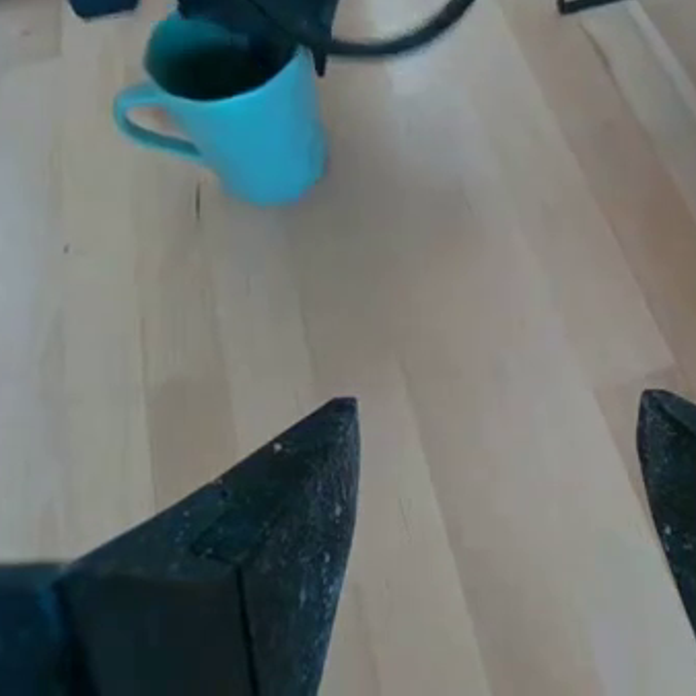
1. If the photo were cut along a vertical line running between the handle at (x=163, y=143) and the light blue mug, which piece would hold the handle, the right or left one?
Left.
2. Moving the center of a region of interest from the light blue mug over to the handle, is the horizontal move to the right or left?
Left.
